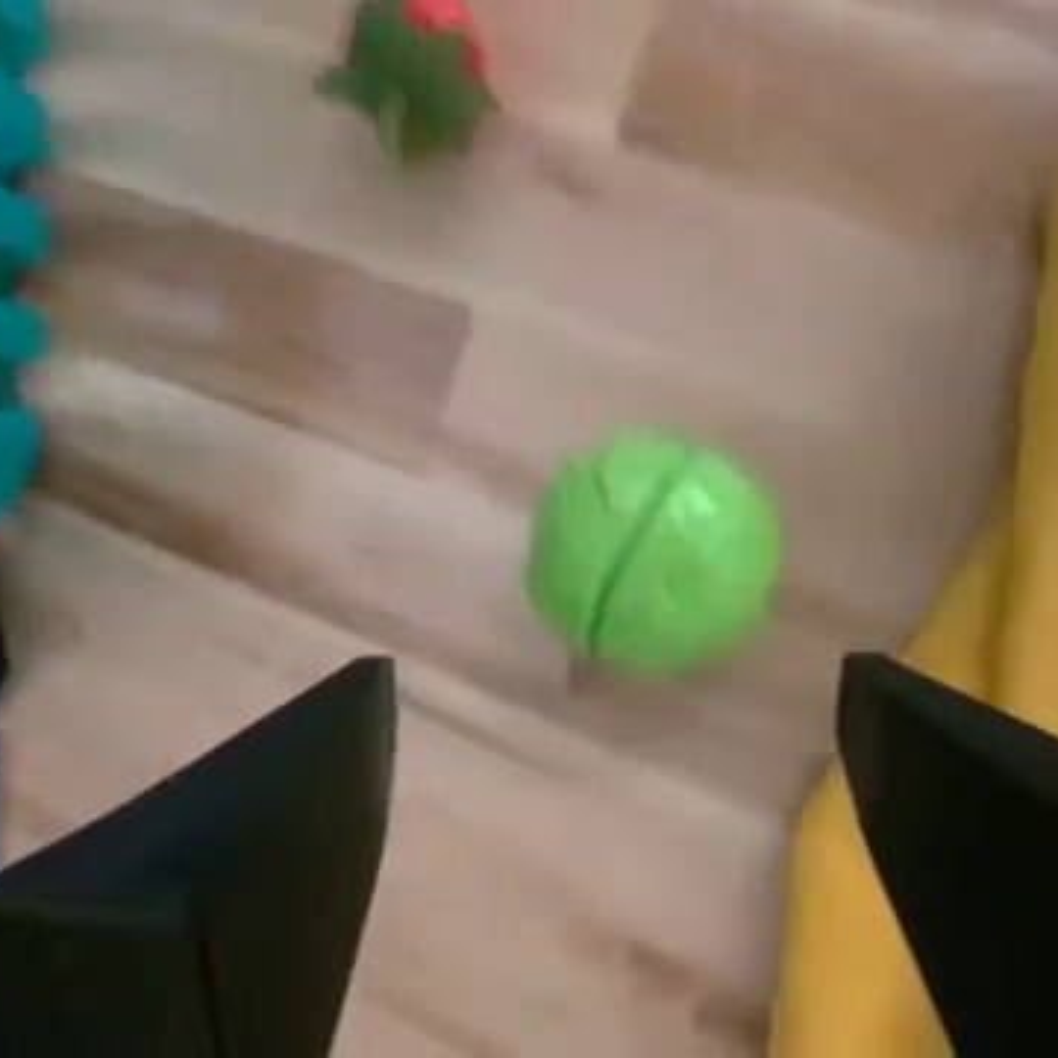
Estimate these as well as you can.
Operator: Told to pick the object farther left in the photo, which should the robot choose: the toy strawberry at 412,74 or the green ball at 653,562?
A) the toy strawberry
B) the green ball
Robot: A
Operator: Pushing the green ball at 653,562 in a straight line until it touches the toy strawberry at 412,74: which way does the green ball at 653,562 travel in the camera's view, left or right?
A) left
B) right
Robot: A
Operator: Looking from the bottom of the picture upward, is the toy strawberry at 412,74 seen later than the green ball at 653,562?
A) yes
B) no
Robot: A
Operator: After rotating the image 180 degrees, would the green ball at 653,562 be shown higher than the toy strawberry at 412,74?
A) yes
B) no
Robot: A
